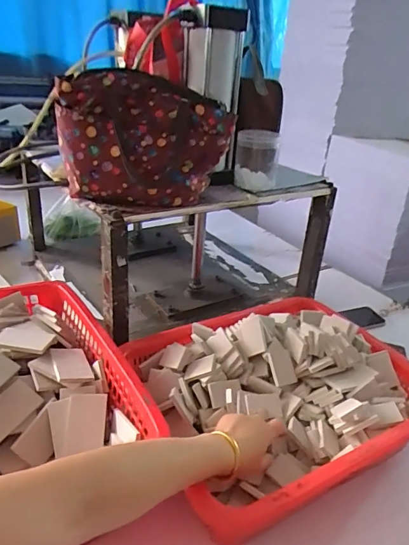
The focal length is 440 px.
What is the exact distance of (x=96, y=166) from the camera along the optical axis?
2.283 ft

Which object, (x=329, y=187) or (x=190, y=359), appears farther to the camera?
(x=329, y=187)

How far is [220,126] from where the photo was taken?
708mm

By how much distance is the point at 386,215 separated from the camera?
129.0 cm

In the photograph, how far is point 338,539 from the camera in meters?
0.61

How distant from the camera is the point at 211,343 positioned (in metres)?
0.75

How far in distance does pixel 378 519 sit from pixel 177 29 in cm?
83.9

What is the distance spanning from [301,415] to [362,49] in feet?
3.69

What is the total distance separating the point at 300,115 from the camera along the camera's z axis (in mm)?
1341

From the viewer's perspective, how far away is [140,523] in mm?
577

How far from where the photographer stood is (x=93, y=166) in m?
0.70

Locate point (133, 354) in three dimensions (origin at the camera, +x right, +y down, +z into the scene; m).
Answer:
(-0.123, 0.143, 0.759)

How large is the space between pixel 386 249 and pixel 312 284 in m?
0.40

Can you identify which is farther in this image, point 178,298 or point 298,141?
point 298,141

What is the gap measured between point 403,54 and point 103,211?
1.20 meters

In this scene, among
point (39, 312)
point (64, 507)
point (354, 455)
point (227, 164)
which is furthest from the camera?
point (227, 164)

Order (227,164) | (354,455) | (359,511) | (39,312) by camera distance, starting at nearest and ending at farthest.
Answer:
(354,455)
(359,511)
(39,312)
(227,164)

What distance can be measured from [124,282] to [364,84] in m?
1.09

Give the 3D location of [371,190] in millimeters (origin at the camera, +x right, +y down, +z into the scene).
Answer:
(520, -254, 1362)

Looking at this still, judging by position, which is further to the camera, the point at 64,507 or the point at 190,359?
the point at 190,359

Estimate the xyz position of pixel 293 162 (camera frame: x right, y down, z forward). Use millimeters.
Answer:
(281, -350, 1388)

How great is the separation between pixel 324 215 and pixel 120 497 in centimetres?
72.3

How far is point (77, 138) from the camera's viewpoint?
68.6 cm
